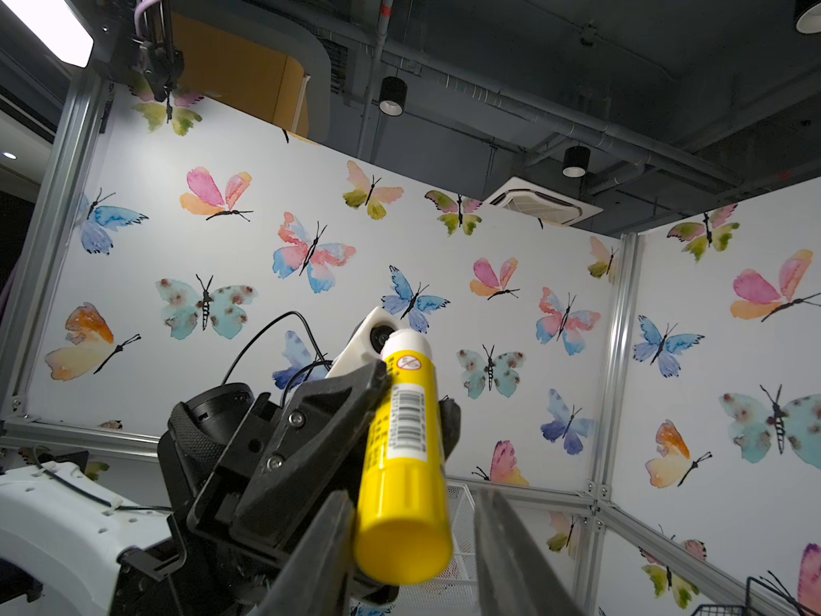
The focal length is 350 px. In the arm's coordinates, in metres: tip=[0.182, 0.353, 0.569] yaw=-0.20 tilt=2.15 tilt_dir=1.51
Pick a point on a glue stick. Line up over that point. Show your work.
Glue stick: at (405, 493)
Going straight down, the gripper lands at: (409, 515)
Offset right in the picture ≈ -0.003 m
Offset up in the picture ≈ -0.006 m, after correcting for the viewing angle (in raw pixels, the point is above the landing spot)
Picture right, in the arm's axes = (cos(yaw), sin(yaw)) = (cos(-0.20), sin(-0.20)) = (0.980, -0.199)
Picture up, in the arm's axes = (-sin(yaw), cos(yaw)) = (0.199, 0.980)
Move = offset right × picture right + offset up × picture up = -0.003 × (0.980, -0.199) + (-0.006) × (0.199, 0.980) = (-0.004, -0.005) m
Goal = tip + move = (0.182, 0.353) + (-0.004, -0.005) = (0.178, 0.348) m
Distance to move = √((-0.004)² + (-0.005)²) = 0.006 m
Lined up before the move (within 0.02 m)? 0.006 < 0.02, so yes
